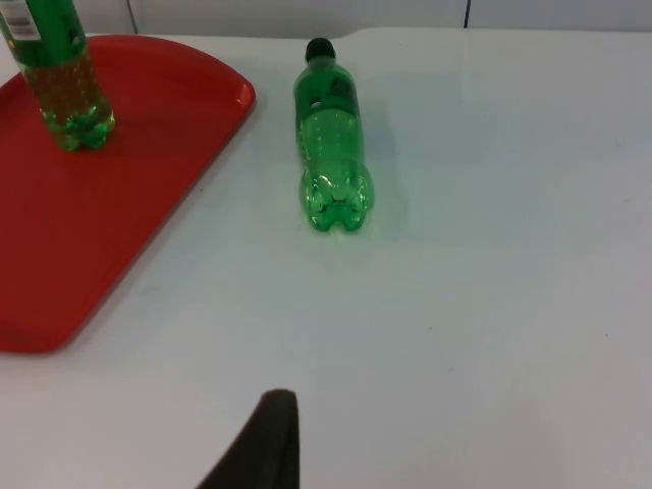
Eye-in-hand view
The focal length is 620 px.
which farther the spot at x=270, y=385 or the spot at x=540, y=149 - The spot at x=540, y=149
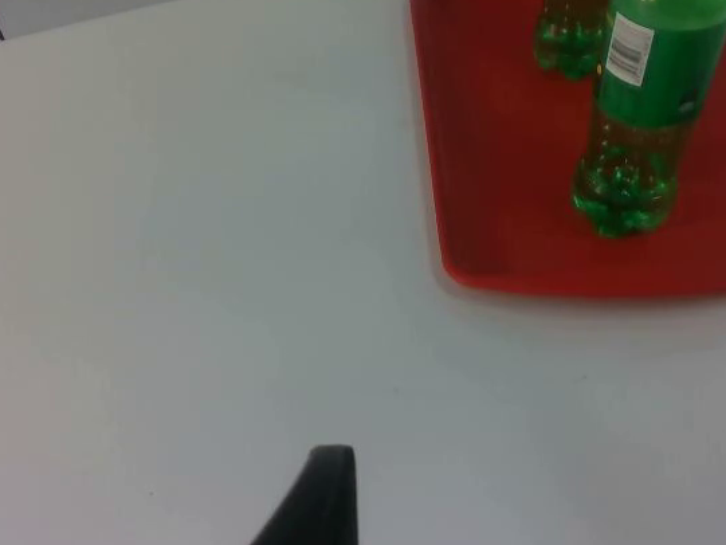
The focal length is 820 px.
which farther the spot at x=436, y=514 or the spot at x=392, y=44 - The spot at x=392, y=44
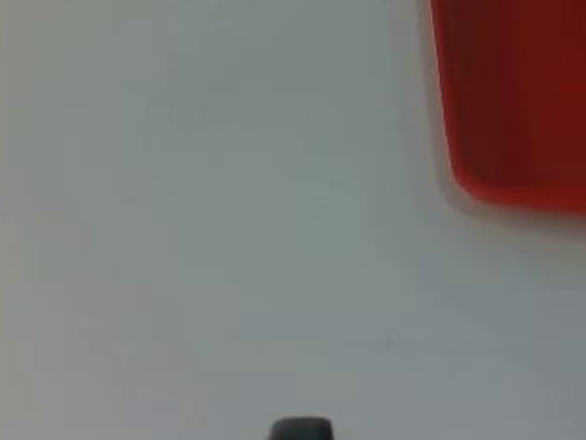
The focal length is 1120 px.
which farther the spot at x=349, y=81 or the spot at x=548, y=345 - The spot at x=349, y=81
